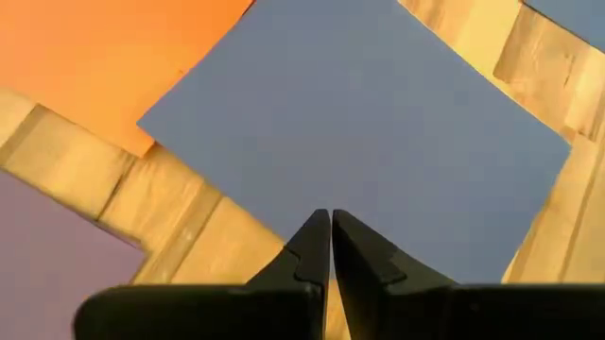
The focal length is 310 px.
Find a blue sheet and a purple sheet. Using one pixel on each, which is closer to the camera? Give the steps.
Blue sheet: at (331, 114), depth ≈ 25.8 cm
Purple sheet: at (66, 260), depth ≈ 20.5 cm
Comparison: 20.5 < 25.8
Answer: purple sheet
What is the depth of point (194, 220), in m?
0.227
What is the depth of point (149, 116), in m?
0.231
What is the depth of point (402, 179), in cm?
26.0
